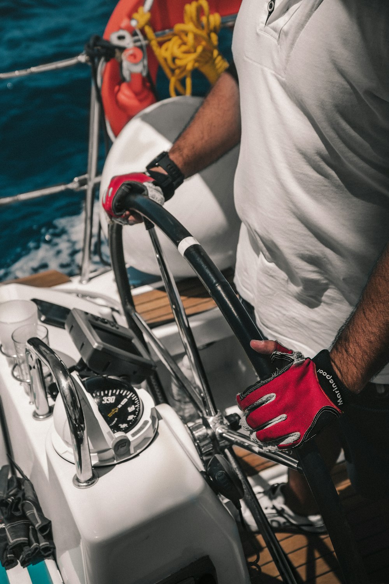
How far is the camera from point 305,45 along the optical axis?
0.79 meters

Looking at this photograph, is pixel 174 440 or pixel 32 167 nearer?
pixel 174 440

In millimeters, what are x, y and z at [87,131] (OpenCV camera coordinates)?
(-925, -1382, 4547)

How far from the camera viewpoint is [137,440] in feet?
2.72

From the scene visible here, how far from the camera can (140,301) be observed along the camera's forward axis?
174cm

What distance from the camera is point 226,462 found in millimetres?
836

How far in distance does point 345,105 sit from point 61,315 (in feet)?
2.64

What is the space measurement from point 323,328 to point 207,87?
4.20m

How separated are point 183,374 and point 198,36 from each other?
1426 millimetres

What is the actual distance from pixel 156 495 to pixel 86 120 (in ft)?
14.4

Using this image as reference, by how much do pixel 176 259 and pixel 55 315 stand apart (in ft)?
1.69

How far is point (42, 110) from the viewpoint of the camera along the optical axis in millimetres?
4676

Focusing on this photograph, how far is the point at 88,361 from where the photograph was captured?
97cm

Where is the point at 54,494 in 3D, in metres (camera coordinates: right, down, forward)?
(-0.23, 0.33, 0.87)

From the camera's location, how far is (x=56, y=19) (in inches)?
233

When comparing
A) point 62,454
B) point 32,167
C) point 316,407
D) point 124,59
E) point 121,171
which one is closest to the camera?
point 316,407

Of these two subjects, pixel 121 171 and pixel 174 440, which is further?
pixel 121 171

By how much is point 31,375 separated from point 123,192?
1.23 ft

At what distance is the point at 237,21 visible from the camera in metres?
1.00

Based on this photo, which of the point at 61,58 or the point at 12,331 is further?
the point at 61,58

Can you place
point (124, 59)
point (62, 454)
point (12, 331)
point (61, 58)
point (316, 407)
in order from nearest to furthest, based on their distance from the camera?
point (316, 407), point (62, 454), point (12, 331), point (124, 59), point (61, 58)

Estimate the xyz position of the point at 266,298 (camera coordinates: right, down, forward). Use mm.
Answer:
(149, 14, 1089)

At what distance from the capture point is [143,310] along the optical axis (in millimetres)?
1696
